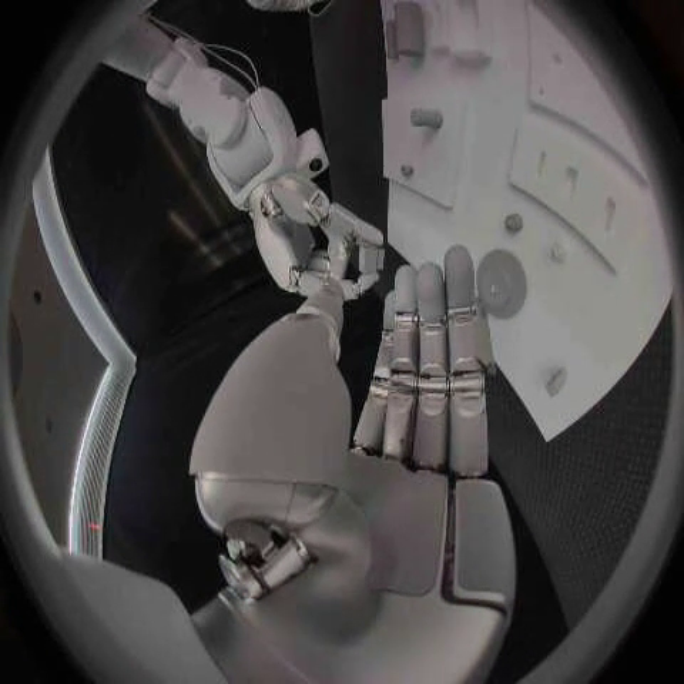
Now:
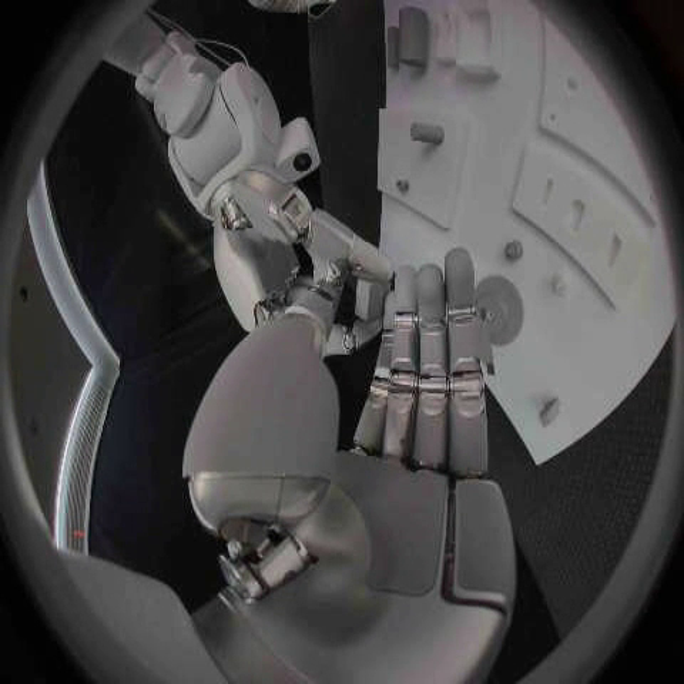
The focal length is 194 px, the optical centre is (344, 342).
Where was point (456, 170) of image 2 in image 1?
[455, 151]
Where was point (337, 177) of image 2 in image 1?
[343, 168]
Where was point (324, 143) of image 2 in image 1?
[329, 133]
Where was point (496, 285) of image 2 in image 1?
[499, 258]
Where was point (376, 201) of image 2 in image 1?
[383, 187]
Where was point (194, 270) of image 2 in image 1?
[206, 268]
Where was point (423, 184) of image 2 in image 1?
[425, 167]
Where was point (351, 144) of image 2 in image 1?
[356, 135]
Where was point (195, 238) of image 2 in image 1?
[207, 238]
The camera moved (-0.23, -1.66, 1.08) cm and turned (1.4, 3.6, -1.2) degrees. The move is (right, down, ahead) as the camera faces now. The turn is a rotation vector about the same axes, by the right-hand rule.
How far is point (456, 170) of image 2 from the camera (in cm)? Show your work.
In image 1: (455, 151)
Lens distortion: too large to triangulate
Depth ≈ 15.2 cm
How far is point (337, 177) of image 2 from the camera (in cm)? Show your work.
In image 1: (343, 168)
Lens distortion: too large to triangulate
Depth ≈ 43.5 cm
